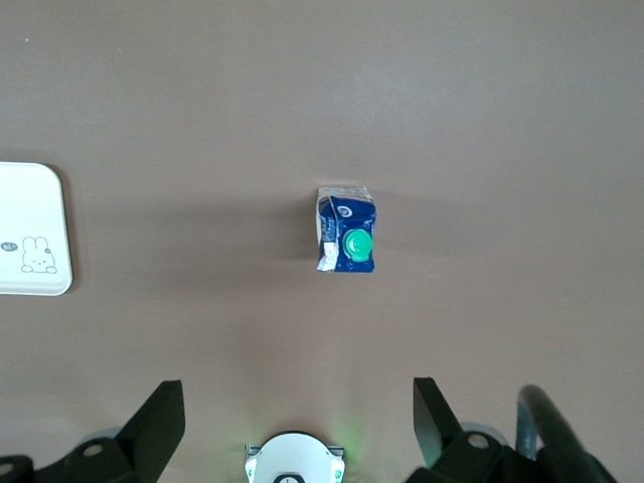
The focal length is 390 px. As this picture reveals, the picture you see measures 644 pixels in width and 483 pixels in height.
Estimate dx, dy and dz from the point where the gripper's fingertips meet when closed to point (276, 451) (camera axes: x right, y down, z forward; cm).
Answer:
(-7.6, 31.8, 53.8)

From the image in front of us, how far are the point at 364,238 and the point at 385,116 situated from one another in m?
0.246

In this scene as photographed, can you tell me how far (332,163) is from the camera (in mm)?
606

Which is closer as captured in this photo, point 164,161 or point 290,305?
point 164,161

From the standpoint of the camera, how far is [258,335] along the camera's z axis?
683 mm

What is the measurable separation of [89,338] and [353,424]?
19.90 inches

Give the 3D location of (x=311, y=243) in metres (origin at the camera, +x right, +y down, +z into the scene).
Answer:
(-0.021, 0.000, 0.639)

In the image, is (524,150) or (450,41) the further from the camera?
(524,150)

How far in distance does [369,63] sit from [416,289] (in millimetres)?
363

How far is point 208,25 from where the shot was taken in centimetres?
55.8

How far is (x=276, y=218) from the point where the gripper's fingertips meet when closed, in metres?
0.481

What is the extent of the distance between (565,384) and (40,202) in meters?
0.954

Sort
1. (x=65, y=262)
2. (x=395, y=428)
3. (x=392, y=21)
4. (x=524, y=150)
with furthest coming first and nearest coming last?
(x=395, y=428) > (x=65, y=262) > (x=524, y=150) > (x=392, y=21)

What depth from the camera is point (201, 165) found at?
0.609m

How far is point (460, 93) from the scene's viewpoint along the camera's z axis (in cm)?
57.7

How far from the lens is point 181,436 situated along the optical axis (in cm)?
14.9

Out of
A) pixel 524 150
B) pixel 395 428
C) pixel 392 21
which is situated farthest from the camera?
pixel 395 428

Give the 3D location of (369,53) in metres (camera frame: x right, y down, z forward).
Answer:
(0.066, -0.276, 0.565)

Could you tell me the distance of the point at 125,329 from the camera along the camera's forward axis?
0.683m

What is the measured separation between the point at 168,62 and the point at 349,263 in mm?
410

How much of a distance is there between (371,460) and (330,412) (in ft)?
0.446

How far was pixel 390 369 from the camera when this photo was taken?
2.285ft

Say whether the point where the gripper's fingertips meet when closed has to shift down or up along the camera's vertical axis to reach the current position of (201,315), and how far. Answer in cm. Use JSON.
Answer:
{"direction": "down", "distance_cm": 6.6}

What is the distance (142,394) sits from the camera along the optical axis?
2.354ft

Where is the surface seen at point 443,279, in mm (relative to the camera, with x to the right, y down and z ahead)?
(199, 60, 651)

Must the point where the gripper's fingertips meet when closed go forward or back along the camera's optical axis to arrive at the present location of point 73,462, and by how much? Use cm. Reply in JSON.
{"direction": "back", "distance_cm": 6.5}

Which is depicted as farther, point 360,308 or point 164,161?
point 360,308
